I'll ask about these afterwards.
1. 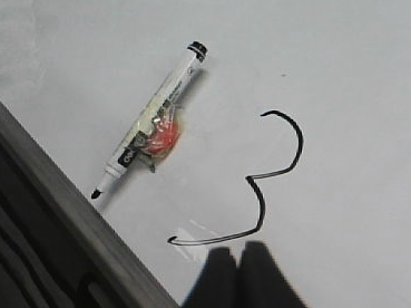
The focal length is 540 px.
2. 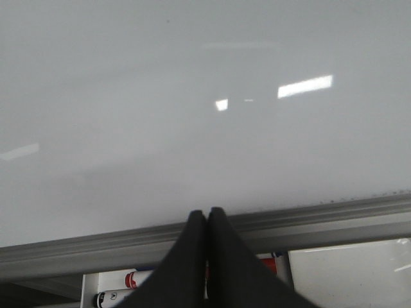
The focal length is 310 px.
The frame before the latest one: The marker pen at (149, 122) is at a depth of 40.4 centimetres.
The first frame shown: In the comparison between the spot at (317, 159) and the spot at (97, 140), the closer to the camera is the spot at (317, 159).
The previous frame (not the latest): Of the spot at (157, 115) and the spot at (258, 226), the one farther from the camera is the spot at (157, 115).
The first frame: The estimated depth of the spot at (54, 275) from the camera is 50.4 centimetres.
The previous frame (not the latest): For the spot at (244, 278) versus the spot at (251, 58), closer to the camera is the spot at (244, 278).
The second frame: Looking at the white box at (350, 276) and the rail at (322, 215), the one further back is the white box.
